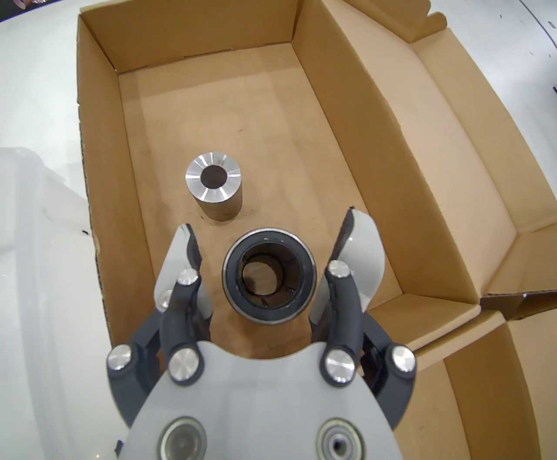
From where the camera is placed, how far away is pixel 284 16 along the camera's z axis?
0.690 ft

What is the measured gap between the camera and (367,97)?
0.163 m

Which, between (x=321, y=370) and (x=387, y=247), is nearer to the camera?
(x=321, y=370)

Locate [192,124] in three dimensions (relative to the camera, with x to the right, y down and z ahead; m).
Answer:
(-0.078, -0.094, 0.203)

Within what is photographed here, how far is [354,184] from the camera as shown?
202 mm

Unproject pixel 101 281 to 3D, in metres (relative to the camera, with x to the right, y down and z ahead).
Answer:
(-0.090, 0.032, 0.106)

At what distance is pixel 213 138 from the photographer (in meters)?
0.201

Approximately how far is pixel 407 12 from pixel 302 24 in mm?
149

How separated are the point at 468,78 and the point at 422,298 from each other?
303 millimetres

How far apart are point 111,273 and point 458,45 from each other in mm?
466

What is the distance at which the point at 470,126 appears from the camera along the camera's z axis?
24.8 cm

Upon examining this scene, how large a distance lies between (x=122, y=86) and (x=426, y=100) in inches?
12.42

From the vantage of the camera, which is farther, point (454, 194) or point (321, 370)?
point (454, 194)

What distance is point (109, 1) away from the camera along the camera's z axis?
154 millimetres

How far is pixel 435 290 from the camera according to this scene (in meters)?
0.147

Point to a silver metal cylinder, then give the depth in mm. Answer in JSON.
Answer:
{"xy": [217, 201], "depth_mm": 137}

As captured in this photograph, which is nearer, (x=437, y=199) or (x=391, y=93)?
(x=437, y=199)

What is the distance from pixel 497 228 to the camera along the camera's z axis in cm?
17.2

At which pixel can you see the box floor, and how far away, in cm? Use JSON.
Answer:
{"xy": [290, 133], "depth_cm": 21.0}
